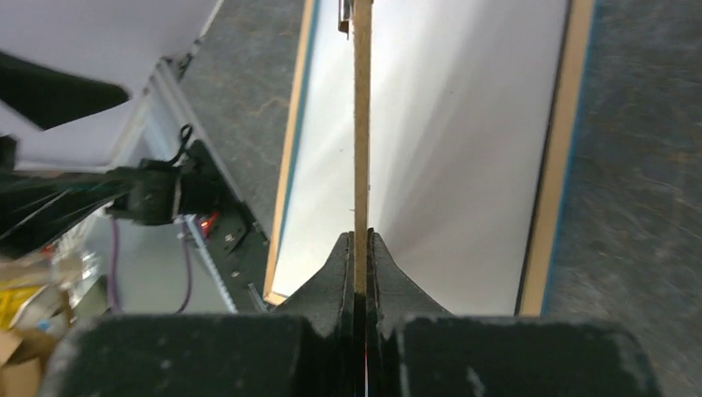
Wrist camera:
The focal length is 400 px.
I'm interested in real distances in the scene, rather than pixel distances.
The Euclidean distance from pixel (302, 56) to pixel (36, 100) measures 31.4 cm.
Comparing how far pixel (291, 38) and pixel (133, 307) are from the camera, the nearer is pixel (291, 38).
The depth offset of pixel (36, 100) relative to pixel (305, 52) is -23.7 cm.
